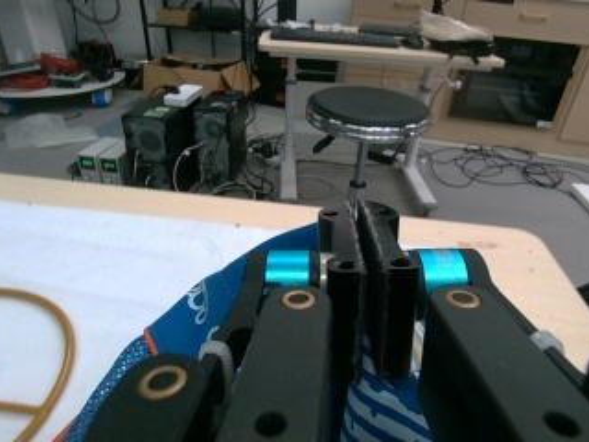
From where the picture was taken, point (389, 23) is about 2.07 meters away.
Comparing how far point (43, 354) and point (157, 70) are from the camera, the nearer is point (43, 354).
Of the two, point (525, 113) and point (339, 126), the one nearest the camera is point (339, 126).
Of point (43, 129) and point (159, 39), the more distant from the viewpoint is point (159, 39).
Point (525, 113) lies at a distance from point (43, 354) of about 2.59 meters.
